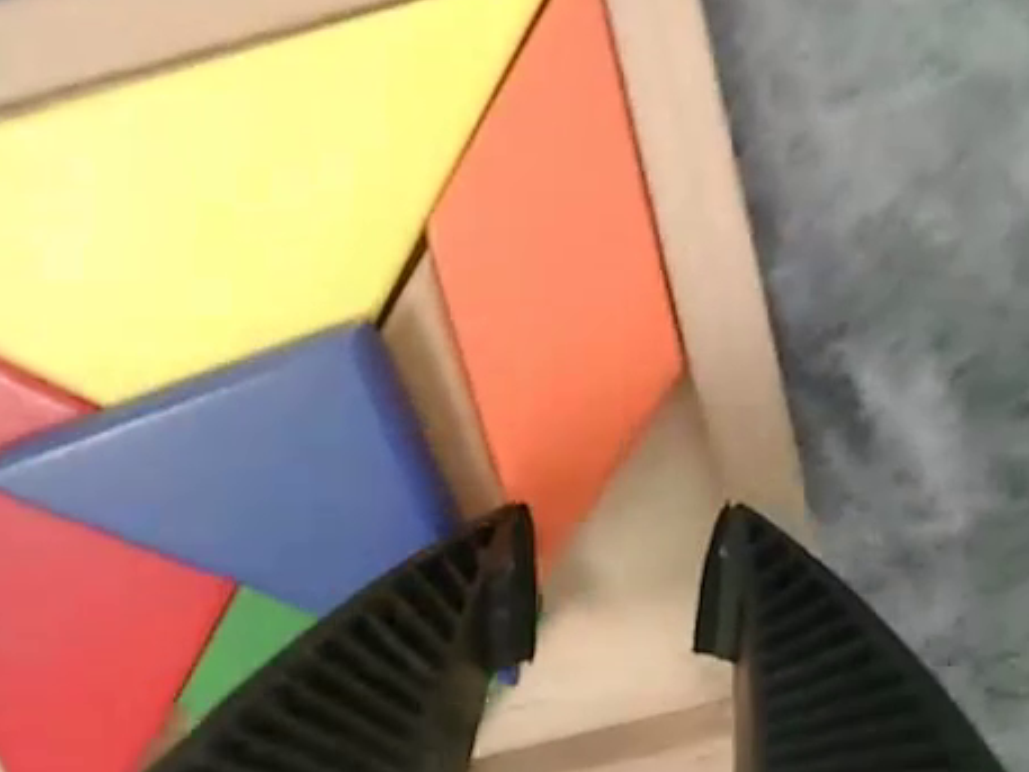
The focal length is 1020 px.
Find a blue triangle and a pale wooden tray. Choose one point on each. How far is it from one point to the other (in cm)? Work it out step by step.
Blue triangle: pixel (251, 478), depth ≈ 12.5 cm
Pale wooden tray: pixel (717, 221), depth ≈ 12.2 cm
Offset in the image plane ≈ 6.5 cm
Depth offset = 12.5 − 12.2 = 0.3 cm
Straight-line distance = √(offset in the image plane² + depth offset²) = √(6.5² + 0.3²) = 6.5 cm
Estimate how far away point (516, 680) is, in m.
0.146
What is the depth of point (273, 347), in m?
0.125
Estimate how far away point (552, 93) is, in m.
0.117
